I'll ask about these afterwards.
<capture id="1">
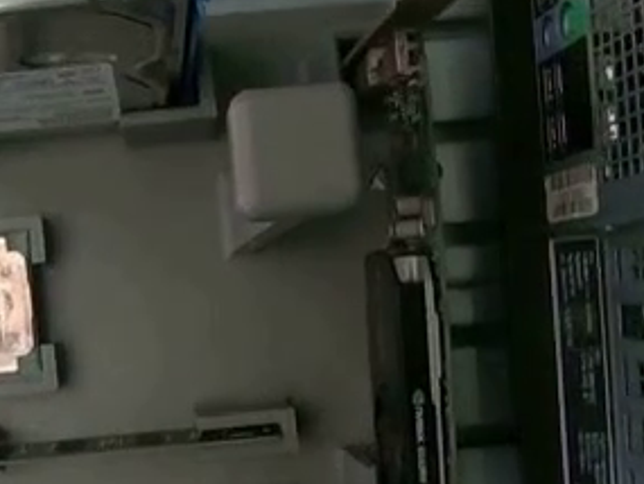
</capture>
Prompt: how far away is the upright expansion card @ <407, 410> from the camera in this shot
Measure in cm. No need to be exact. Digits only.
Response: 27

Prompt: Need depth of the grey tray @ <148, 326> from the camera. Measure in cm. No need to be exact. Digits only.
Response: 33

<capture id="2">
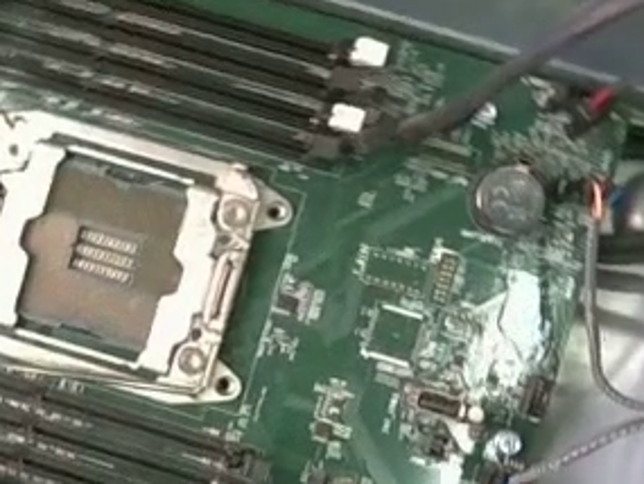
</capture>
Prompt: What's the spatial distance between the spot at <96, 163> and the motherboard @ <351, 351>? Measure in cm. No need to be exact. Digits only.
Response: 10

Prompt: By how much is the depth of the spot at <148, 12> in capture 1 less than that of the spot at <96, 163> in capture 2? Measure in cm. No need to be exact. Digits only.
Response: 6

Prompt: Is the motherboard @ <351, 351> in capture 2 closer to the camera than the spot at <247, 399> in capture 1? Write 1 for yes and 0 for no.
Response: 1

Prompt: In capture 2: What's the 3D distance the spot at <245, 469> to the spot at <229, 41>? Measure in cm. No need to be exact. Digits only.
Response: 13

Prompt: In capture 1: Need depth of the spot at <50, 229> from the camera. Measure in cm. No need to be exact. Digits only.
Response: 32

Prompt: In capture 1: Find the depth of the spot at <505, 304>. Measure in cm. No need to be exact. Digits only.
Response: 36

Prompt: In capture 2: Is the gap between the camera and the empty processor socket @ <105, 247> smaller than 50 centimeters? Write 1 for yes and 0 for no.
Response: 1

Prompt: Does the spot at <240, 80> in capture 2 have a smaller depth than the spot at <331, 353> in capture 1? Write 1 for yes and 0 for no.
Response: 1

